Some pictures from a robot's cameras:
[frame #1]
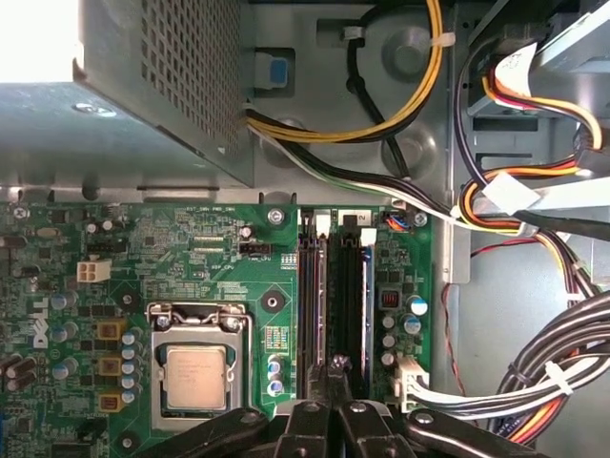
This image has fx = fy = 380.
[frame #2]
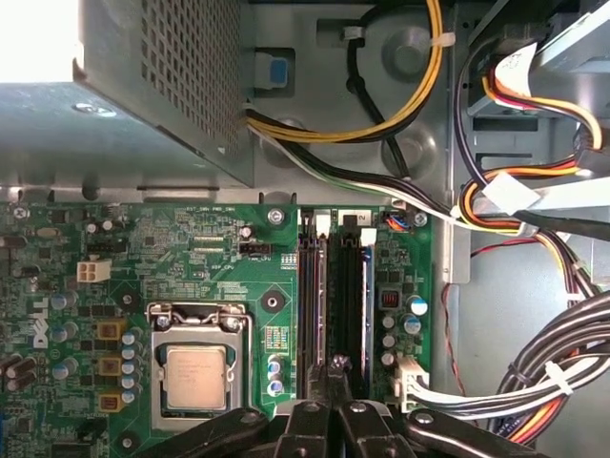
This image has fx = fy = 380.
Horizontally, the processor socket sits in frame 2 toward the left.
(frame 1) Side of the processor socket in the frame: left.
